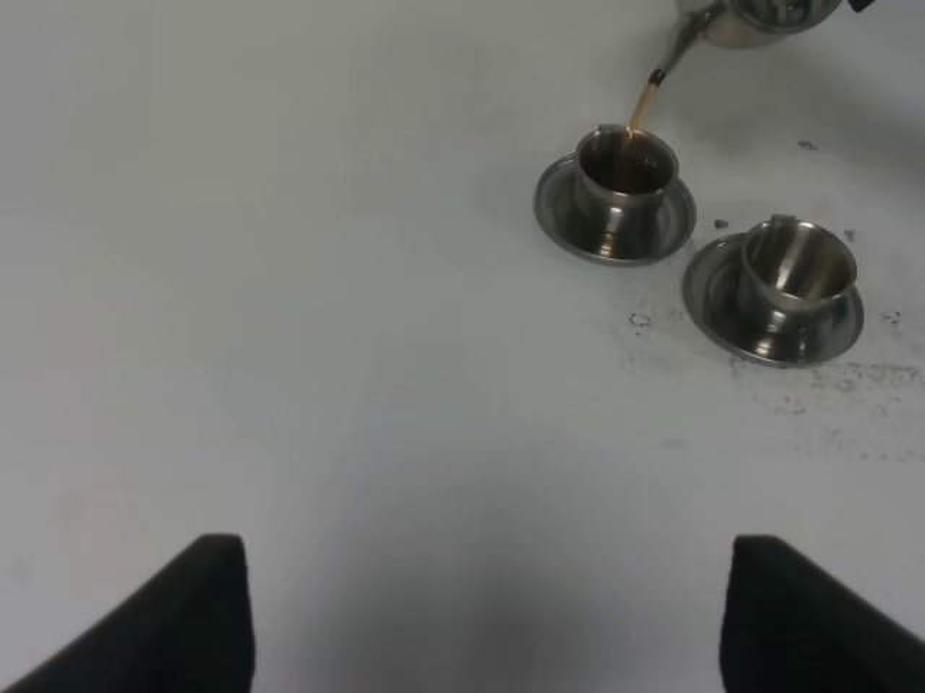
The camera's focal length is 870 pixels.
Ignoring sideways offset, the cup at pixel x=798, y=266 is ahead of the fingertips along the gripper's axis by 0.344 meters.
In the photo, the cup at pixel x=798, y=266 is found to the right of the gripper.
